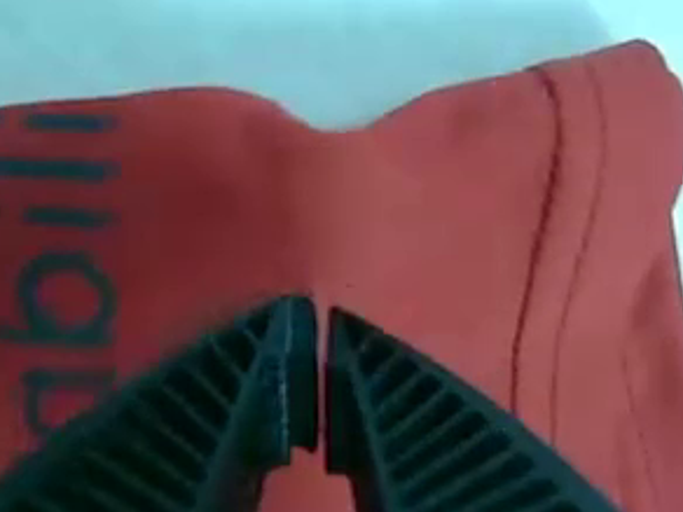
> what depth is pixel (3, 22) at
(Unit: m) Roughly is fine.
~0.16m
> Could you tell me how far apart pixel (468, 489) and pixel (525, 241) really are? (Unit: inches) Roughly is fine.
~2in
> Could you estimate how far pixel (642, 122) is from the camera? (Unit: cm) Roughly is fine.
~14cm
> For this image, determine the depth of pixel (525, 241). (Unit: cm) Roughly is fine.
~15cm
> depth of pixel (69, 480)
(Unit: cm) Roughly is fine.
~10cm
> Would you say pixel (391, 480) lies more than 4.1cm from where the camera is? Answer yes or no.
Yes
